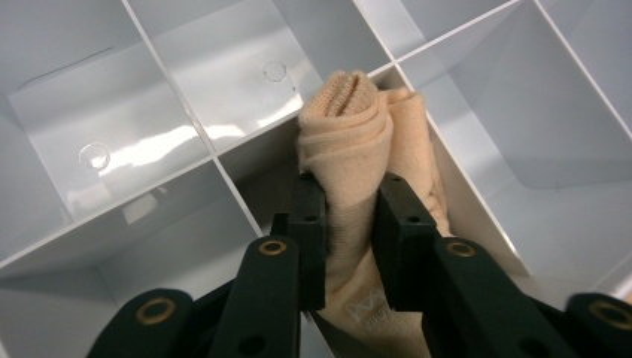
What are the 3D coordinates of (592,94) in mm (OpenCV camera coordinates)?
(96, -30, 112)

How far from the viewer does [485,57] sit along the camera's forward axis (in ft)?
0.465

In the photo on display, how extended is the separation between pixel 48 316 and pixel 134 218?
33 mm

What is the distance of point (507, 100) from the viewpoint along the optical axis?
0.471 ft

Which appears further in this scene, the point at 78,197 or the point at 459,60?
the point at 459,60

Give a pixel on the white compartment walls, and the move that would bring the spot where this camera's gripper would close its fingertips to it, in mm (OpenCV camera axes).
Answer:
(224, 149), offset (-34, -15, -27)

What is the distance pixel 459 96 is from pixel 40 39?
0.592 feet

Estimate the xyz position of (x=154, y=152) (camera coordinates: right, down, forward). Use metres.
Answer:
(-0.069, -0.011, 0.137)

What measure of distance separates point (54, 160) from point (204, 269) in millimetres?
75

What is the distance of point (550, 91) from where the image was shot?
124 mm

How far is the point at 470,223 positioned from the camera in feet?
0.345

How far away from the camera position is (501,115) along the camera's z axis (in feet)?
0.493

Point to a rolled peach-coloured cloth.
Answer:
[358,127]

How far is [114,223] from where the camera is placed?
0.090 metres

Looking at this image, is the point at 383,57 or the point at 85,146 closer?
the point at 383,57

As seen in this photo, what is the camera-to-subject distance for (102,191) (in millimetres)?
131

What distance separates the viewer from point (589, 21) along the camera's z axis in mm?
152

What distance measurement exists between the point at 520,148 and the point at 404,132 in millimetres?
88

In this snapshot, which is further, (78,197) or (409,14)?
(409,14)
